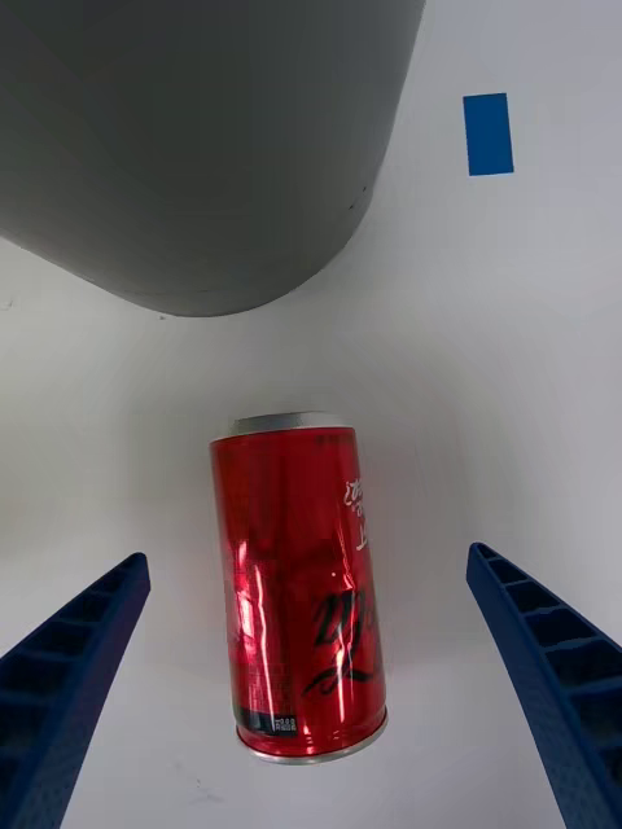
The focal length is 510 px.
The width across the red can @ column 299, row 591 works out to 1.9 in.
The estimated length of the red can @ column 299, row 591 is 4.1 in.
